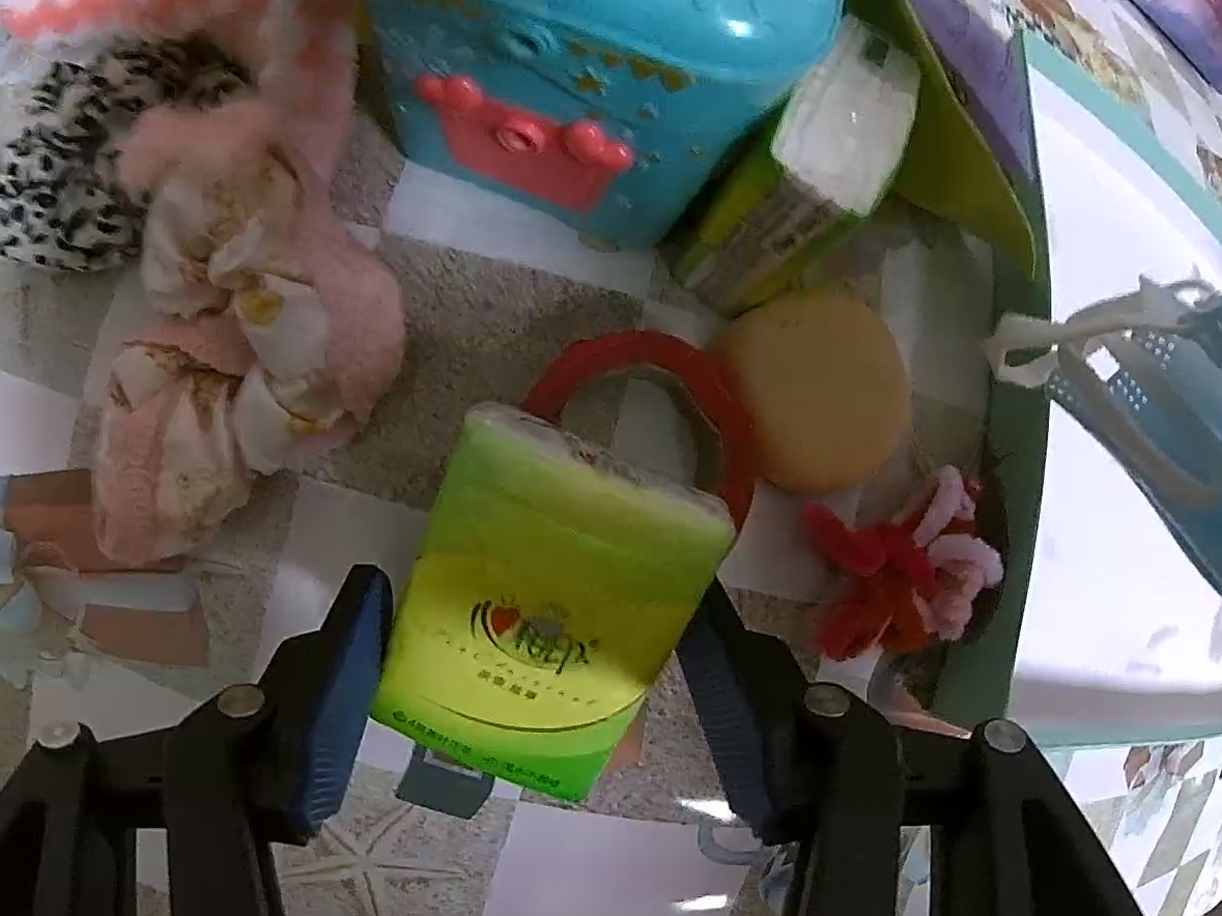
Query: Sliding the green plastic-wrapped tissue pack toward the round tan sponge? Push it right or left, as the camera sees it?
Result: Right.
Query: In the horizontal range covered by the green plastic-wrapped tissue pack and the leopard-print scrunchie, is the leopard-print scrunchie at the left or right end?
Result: Left.
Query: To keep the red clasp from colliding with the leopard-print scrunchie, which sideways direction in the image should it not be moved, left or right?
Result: Left.
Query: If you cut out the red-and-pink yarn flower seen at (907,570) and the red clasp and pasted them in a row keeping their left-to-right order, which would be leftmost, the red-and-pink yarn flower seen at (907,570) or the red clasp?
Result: The red clasp.
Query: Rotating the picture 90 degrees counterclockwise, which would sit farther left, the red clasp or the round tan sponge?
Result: The red clasp.
